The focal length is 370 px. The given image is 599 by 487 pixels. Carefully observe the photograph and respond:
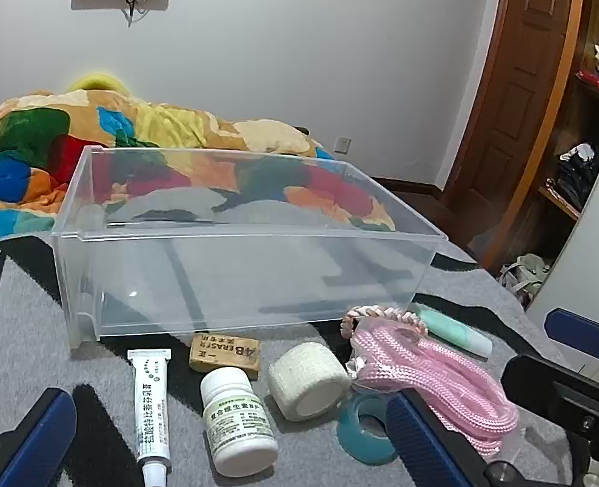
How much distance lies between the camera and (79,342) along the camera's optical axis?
0.610 feet

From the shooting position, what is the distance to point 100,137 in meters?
0.641

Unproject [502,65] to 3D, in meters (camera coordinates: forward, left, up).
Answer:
(1.897, -1.313, 1.125)

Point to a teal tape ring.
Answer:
(365, 428)

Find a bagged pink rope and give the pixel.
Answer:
[431, 379]

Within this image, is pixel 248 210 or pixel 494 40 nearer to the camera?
pixel 248 210

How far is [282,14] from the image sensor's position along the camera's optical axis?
1549 mm

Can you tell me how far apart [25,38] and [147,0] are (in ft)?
1.817

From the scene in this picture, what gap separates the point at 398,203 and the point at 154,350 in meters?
0.225

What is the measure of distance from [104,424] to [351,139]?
2.144 metres

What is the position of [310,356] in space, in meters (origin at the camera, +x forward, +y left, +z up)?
(0.179, -0.006, -0.056)

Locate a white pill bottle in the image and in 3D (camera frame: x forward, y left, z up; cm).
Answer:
(239, 420), at (14.5, 2.4, -7.6)

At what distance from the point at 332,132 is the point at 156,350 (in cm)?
200.7

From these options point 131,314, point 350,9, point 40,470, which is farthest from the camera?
point 350,9

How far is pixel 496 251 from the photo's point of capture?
142.2 centimetres

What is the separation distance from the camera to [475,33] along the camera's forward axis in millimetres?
1974

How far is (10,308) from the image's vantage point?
0.189 meters

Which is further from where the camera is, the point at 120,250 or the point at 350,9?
the point at 350,9

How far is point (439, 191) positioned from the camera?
2586mm

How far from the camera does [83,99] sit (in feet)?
2.200

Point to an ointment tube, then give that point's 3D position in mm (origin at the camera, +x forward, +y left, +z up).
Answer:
(151, 416), at (151, 68, -81)

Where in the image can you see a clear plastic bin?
[244, 240]
